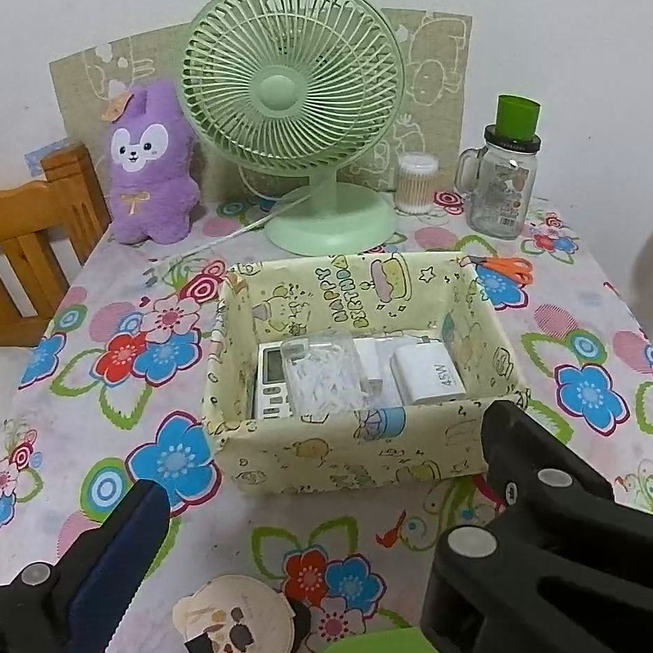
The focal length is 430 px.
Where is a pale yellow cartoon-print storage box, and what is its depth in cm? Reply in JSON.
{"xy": [391, 291], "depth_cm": 35.3}
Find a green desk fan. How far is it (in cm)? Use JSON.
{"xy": [293, 70], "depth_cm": 30.0}
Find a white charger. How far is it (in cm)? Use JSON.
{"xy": [426, 373], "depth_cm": 33.4}
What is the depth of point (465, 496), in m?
0.301
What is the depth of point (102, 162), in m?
0.538
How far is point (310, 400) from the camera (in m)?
0.303
